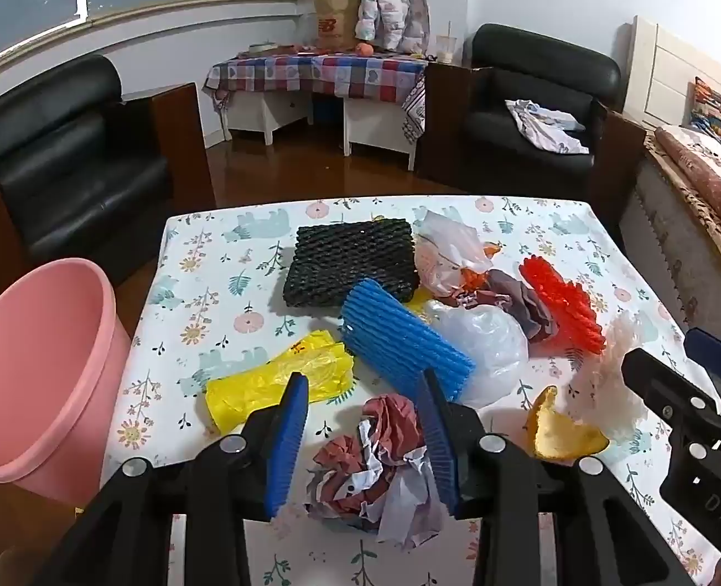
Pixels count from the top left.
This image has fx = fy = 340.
Point [411, 14] closer than 300 cm to the lens? Write 1 for yes and 0 for no.
1
Point [476, 96] closer than 300 cm to the lens? Write 1 for yes and 0 for no.
1
Point [408, 342] closer than 40 cm to the lens? Write 1 for yes and 0 for no.
1
Point [96, 311] closer than 10 cm to the lens? Write 1 for yes and 0 for no.
0
Point [298, 363] closer than 47 cm to the lens? Write 1 for yes and 0 for no.
1
Point [592, 270] closer than 60 cm to the lens? Write 1 for yes and 0 for no.
1
Can you estimate how far point [298, 363] is from point [592, 270]? Round it.
31 cm.
